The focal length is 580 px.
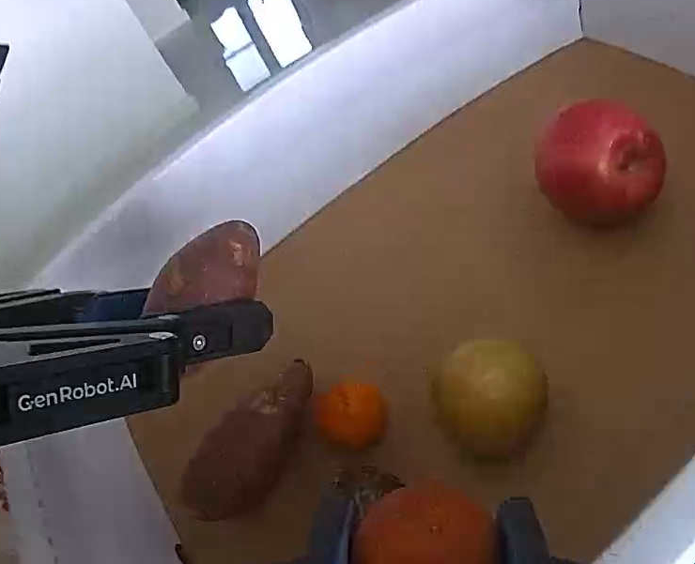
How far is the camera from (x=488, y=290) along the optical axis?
29.0cm

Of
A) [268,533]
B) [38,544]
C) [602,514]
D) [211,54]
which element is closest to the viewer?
[38,544]

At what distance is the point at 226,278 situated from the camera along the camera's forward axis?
0.215 metres

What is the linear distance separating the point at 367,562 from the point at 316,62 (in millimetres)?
293

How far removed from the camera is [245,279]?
219 mm

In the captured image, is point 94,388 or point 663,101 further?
point 663,101

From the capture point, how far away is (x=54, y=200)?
6.005ft

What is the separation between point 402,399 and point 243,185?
16.4 centimetres

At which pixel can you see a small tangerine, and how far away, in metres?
(351,417), 0.249 metres

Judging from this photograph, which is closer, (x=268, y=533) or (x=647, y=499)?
(x=647, y=499)

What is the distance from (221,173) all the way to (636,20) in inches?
12.13

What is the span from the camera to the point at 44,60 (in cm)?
154.9

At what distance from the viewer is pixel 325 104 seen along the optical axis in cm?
34.6

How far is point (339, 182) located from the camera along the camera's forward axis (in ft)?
1.258

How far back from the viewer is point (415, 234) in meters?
0.336

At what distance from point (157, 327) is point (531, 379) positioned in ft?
0.442

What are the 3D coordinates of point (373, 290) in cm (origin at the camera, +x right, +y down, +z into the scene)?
(1.4, 0.5, 32.1)

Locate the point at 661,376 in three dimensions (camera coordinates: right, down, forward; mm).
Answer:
(136, 38, 222)
